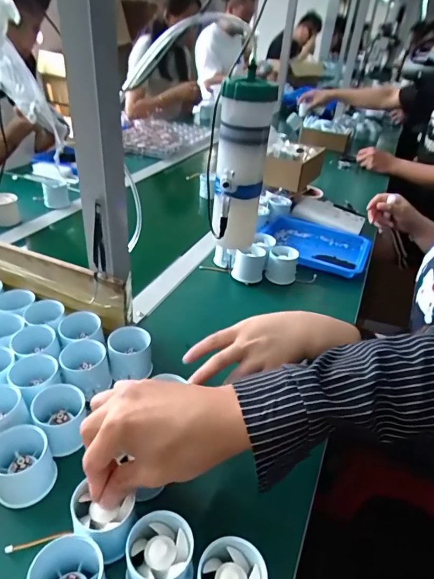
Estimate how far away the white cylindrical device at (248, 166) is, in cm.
44.7
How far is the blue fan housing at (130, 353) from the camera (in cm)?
50.5
